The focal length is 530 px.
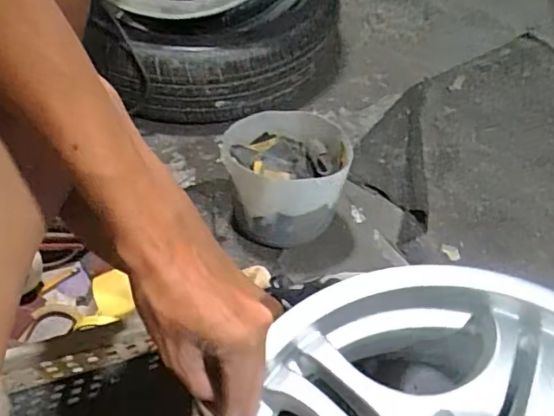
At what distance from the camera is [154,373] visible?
697mm

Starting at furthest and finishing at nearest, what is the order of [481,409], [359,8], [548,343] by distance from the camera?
1. [359,8]
2. [548,343]
3. [481,409]

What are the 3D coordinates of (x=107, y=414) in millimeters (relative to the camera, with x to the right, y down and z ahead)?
(-218, 266, 672)

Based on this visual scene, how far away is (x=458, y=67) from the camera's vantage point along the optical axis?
3.520 feet

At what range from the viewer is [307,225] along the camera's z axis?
76.3 cm

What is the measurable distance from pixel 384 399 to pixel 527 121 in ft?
2.256

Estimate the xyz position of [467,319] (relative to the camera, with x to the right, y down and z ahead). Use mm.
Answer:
(198, 117, 555)

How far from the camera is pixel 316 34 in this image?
0.928 metres

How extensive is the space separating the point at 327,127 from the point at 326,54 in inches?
9.80

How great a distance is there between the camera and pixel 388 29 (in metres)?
1.183

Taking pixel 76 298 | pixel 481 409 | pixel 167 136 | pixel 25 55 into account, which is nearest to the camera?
pixel 25 55

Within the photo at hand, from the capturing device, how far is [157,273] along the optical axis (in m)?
0.341

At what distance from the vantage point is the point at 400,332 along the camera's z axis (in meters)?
0.561

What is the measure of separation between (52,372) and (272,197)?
0.355 meters

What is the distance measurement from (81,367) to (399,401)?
415 millimetres

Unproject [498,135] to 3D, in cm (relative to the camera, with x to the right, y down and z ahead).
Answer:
(39.1, -12.7, 95.3)

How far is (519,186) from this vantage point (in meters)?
0.877

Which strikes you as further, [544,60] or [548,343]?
[544,60]

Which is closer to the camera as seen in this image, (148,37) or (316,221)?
(316,221)

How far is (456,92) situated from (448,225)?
31.9cm

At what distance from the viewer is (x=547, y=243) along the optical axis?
806 mm

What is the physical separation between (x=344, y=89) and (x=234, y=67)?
243mm

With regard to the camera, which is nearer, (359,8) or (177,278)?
(177,278)
